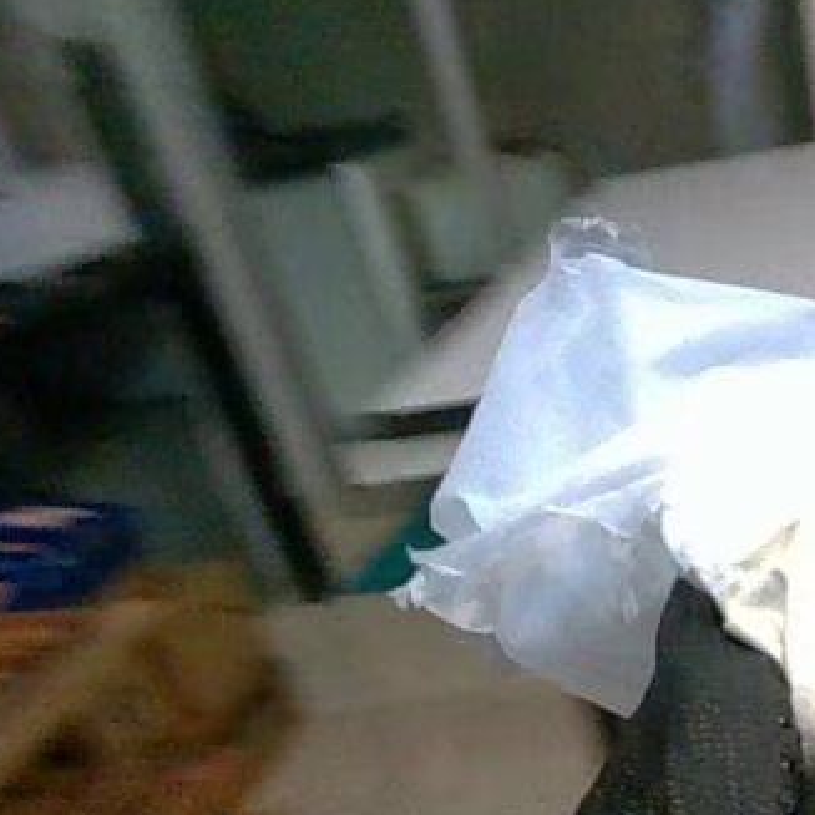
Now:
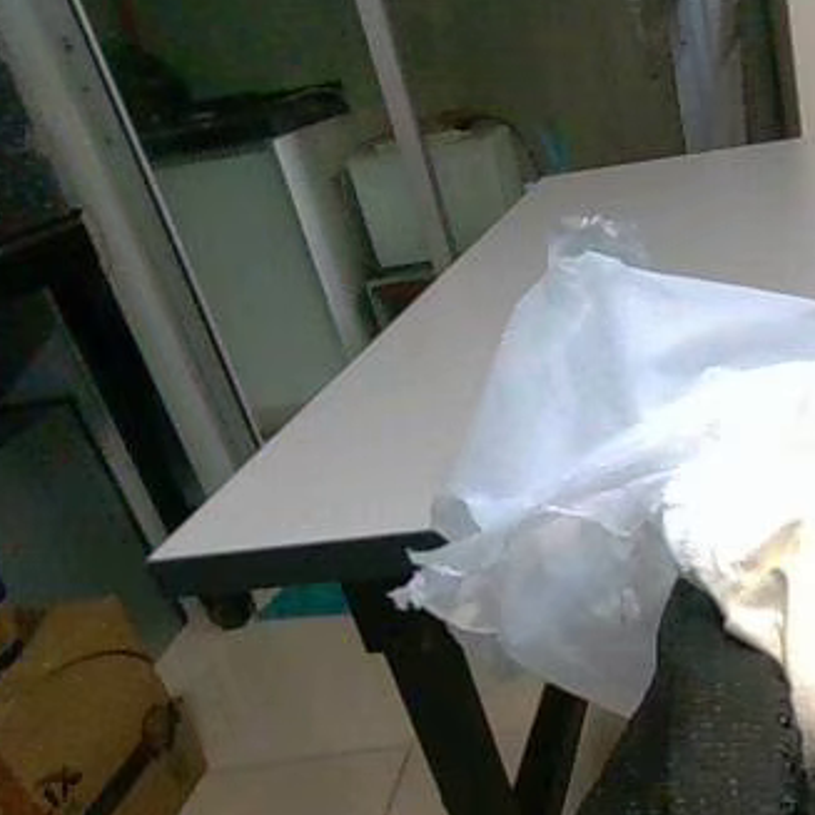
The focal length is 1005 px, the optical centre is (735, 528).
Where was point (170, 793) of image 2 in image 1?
[276, 737]
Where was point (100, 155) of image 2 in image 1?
[206, 180]
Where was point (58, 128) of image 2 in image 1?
[172, 156]
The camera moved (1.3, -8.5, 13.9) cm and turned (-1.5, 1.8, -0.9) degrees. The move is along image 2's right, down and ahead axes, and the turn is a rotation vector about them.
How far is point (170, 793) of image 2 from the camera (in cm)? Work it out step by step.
In image 1: (276, 737)
Lens distortion: small
Corrected for the turn = (276, 737) rotated by (1.5, -1.8, 0.9) degrees = (237, 705)
Parallax in y = 705 - 793 = -88 px
Pixels from centre = 705 - 528 = 177 px
Depth = (focal length · move down - pixels from centre · move ahead) / parallax = (1005 · (-8.5) - 177 · 13.9) / (-88) = (-8542.5 - 2460.3) / (-88) = -11002.8 / (-88) = 125.0 cm
